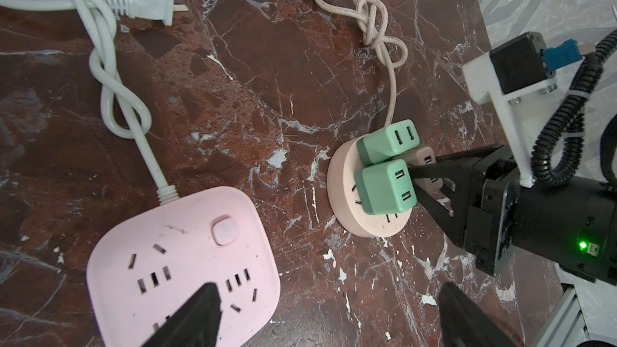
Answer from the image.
Would a left-to-right scan of this photo reach the pink square power strip seen at (182,260) before the beige plug seen at (420,158)?
Yes
Pushing the beige plug seen at (420,158) rightward: does that bring it nearer the image centre?
No
Viewing this photo on a small screen that starts at the top and scrolls down, which of the beige plug seen at (420,158) or the pink square power strip seen at (182,260) comes into view first?
The beige plug
Using a heat-style depth colormap where near is light and far is dark, would the beige plug seen at (420,158) or the pink square power strip seen at (182,260) be the lighter patch? Answer the pink square power strip seen at (182,260) or the beige plug seen at (420,158).
The pink square power strip
Should a hand pushing the pink square power strip seen at (182,260) toward the gripper rest on its left side, camera's view?
Yes
